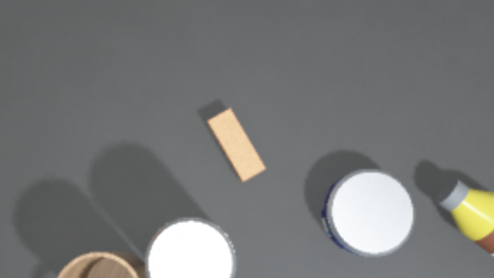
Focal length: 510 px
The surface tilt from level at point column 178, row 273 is 0 deg.
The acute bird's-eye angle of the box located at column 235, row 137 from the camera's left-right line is 60 deg.
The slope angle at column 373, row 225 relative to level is 0 deg.
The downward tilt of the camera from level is 79 deg.
